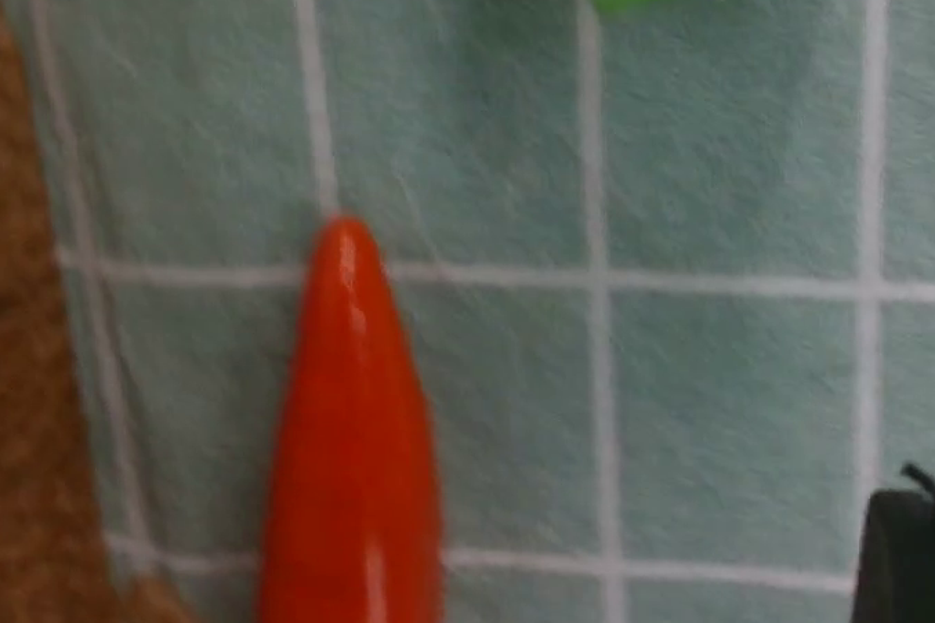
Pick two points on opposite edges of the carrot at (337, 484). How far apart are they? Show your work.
Real size ≈ 2.5 cm
Opposite edges: (270, 484), (438, 484)
Size in pixels = 438 − 270 = 168 px
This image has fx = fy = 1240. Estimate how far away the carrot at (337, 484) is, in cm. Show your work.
Depth = focal length × real size / size in pixels = 1240 × 2.5 / 168 = 18.5 cm
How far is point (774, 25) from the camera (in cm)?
17.5
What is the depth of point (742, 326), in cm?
18.8
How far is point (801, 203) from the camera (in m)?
0.182
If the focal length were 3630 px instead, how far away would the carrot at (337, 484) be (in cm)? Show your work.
Depth = focal length × real size / size in pixels = 3630 × 2.5 / 168 = 54.0 cm
